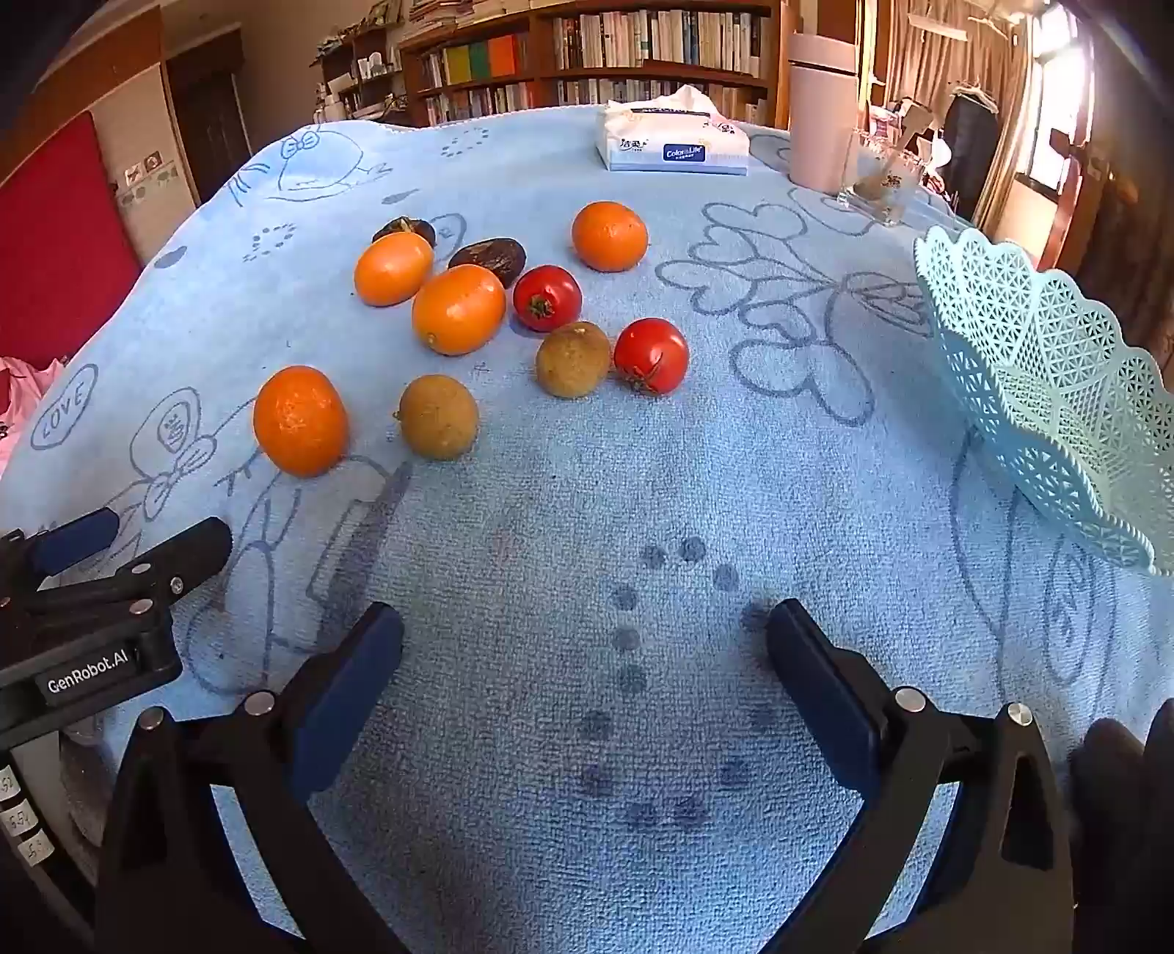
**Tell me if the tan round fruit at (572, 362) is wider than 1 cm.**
Yes

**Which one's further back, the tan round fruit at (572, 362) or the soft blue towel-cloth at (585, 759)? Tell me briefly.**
I'd go with the tan round fruit.

